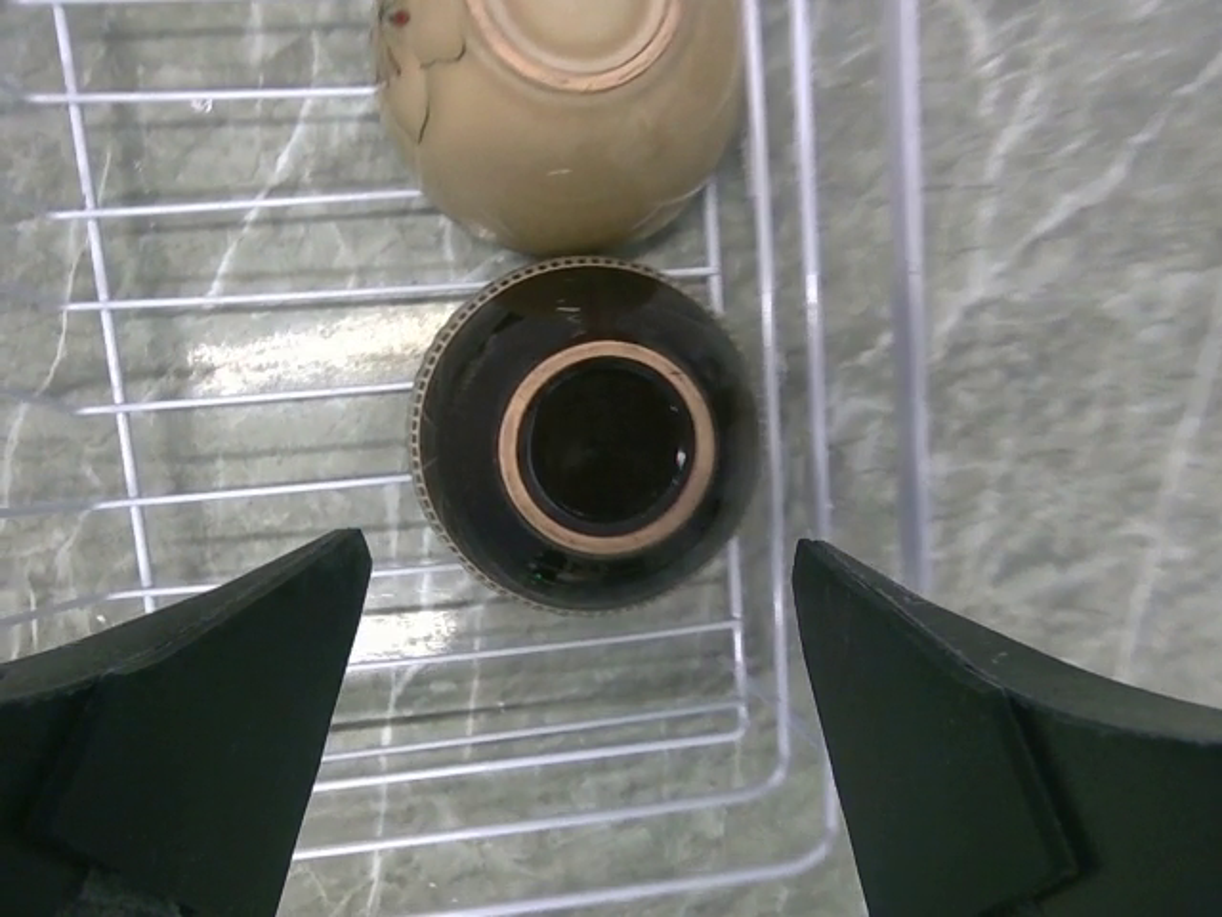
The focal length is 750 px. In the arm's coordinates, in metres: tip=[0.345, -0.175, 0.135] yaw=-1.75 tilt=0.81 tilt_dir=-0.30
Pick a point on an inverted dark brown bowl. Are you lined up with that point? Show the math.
Inverted dark brown bowl: at (589, 436)
Where the gripper would land if lowered straight down: (567, 523)
Gap right in the image ≈ 0.005 m
Gap up in the image ≈ 0.021 m
Image right, in the arm's axes = (cos(yaw), sin(yaw)) = (cos(-1.75), sin(-1.75)) = (-0.178, -0.984)
Image up, in the arm's axes = (-sin(yaw), cos(yaw)) = (0.984, -0.178)
Move = gap right × image right + gap up × image up = 0.005 × (-0.178, -0.984) + 0.021 × (0.984, -0.178) = (0.020, -0.009) m
Target = tip + move = (0.345, -0.175) + (0.020, -0.009) = (0.365, -0.184) m
Distance to move = √(0.020² + (-0.009)²) = 0.022 m
Lined up (within 0.02 m)? 0.022 ≥ 0.02, so no
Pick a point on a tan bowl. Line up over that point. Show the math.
Tan bowl: at (564, 98)
Where the gripper would land if lowered straight down: (567, 523)
Gap right in the image ≈ -0.001 m
Gap up in the image ≈ 0.102 m
Image right, in the arm's axes = (cos(yaw), sin(yaw)) = (cos(-1.75), sin(-1.75)) = (-0.178, -0.984)
Image up, in the arm's axes = (-sin(yaw), cos(yaw)) = (0.984, -0.178)
Move = gap right × image right + gap up × image up = -0.001 × (-0.178, -0.984) + 0.102 × (0.984, -0.178) = (0.101, -0.017) m
Target = tip + move = (0.345, -0.175) + (0.101, -0.017) = (0.446, -0.192) m
Distance to move = √(0.101² + (-0.017)²) = 0.102 m
Lined up already (within 0.02 m)? 0.102 ≥ 0.02, so no
